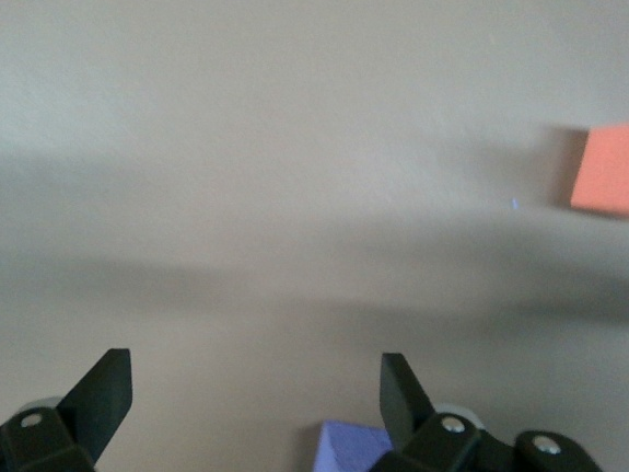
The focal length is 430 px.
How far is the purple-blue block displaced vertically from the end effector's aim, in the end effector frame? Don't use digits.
down: twelve centimetres
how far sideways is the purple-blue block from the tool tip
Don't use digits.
right: six centimetres
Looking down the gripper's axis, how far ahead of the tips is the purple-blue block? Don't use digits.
thirteen centimetres
